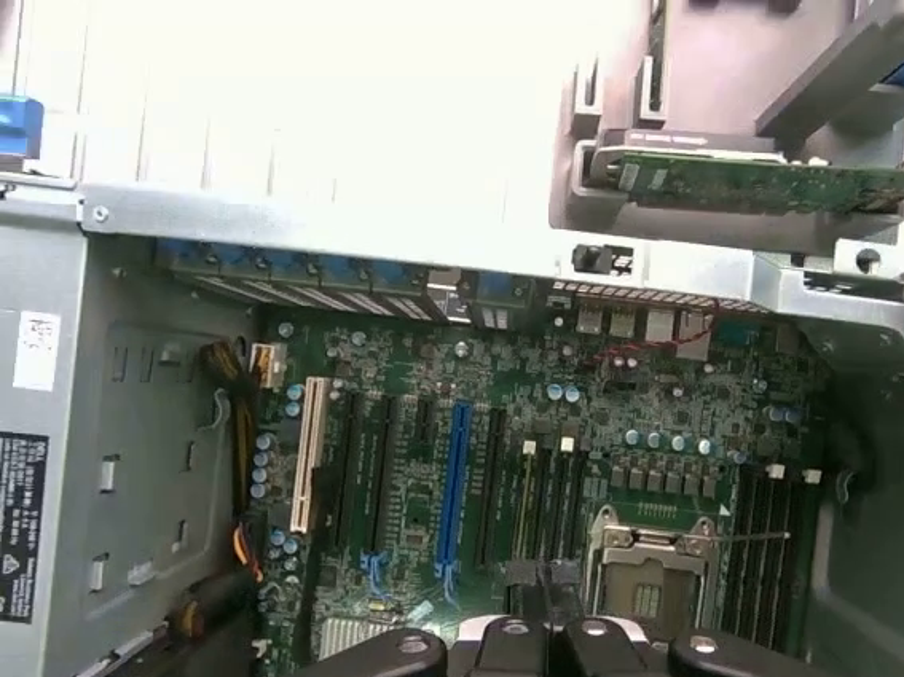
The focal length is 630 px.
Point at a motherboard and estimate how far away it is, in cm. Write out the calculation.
Pixel: (635, 445)
Edge pixels: (250, 494), (807, 489)
Span in pixels = sqrt((807 - 250)**2 + (494 - 489)**2) = 557 px
True span ~ 31.4 cm
Depth = focal length * true span / span in pixels = 630 * 31.4 / 557 = 35.5 cm
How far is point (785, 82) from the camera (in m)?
0.366
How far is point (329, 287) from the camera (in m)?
0.253
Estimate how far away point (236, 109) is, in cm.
37.1
